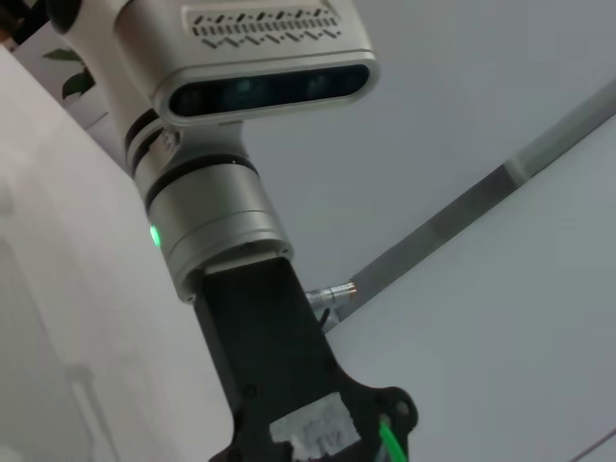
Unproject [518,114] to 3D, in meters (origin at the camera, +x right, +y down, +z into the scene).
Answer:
(0.288, -0.167, 0.830)

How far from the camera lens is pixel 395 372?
2.834 ft

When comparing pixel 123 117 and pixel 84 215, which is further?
pixel 84 215

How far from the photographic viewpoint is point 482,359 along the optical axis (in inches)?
31.64

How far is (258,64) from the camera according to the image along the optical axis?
0.169 meters

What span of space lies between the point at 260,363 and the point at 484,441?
0.622 m

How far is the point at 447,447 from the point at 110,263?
54.2cm

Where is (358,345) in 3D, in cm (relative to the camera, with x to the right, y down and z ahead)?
(7.0, 18.0, 93.1)

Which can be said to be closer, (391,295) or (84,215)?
(84,215)

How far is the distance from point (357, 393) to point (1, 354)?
136 mm

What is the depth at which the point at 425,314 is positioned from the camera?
35.14 inches

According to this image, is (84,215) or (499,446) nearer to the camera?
(84,215)

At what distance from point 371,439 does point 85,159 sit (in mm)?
397

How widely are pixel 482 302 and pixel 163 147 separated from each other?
71.3cm

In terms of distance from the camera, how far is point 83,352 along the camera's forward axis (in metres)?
0.281

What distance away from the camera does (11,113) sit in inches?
16.14

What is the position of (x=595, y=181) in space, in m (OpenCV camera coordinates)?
(0.407, -0.074, 0.852)

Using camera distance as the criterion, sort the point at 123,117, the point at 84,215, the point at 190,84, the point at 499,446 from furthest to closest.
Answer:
1. the point at 499,446
2. the point at 84,215
3. the point at 123,117
4. the point at 190,84

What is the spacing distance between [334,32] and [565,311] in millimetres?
695

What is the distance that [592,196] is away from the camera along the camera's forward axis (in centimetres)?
84.3

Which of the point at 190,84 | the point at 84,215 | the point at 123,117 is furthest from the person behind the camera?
the point at 84,215

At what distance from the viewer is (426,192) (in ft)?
2.829

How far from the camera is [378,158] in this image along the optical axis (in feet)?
2.635
